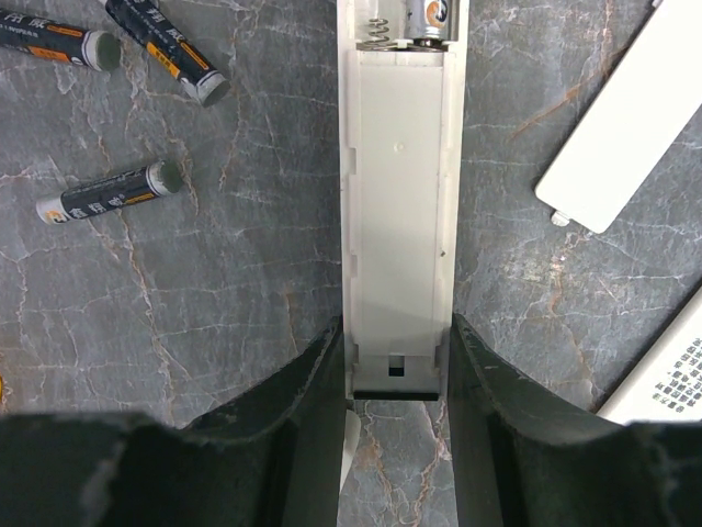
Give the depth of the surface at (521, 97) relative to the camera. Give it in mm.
About 123 millimeters.
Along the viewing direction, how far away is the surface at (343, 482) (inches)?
It's 6.7 inches away.
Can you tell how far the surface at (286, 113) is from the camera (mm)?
136 millimeters from the camera.
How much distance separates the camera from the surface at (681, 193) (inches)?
The depth is 4.8 inches.
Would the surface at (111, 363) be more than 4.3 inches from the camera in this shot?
yes
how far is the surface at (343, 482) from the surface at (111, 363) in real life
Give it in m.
Close to 0.092 meters.
